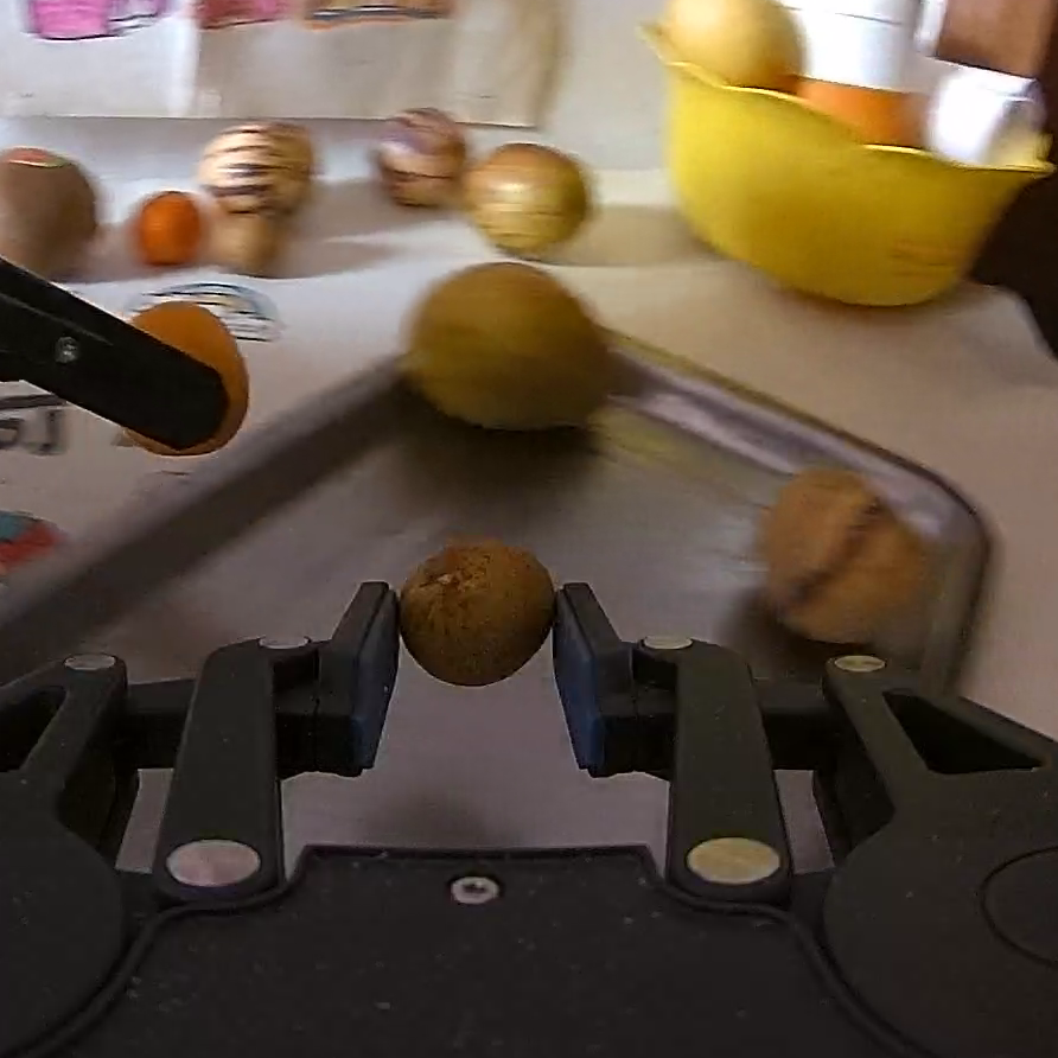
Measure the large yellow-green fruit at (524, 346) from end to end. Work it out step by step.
Real size ≈ 6.3 cm
Opposite edges: (407, 346), (606, 346)
Size in the image = 606 - 407 = 199 px
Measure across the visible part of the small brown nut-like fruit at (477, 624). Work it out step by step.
Real size ≈ 2.4 cm
Opposite edges: (477, 541), (477, 684)
Size in the image = 684 - 541 = 143 px
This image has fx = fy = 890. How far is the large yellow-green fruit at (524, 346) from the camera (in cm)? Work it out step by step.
Distance from the camera = focal length × real size / size in the image = 890 × 6.3 / 199 = 28.2 cm
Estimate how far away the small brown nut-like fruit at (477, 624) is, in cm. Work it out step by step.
Distance from the camera = focal length × real size / size in the image = 890 × 2.4 / 143 = 14.9 cm
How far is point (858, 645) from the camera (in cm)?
22.7
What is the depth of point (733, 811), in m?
0.064
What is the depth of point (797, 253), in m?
0.385
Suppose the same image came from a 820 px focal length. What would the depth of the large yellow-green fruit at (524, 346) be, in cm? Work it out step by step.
Distance from the camera = focal length × real size / size in the image = 820 × 6.3 / 199 = 26.0 cm
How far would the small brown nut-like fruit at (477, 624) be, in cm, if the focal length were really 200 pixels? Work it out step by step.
Distance from the camera = focal length × real size / size in the image = 200 × 2.4 / 143 = 3.4 cm
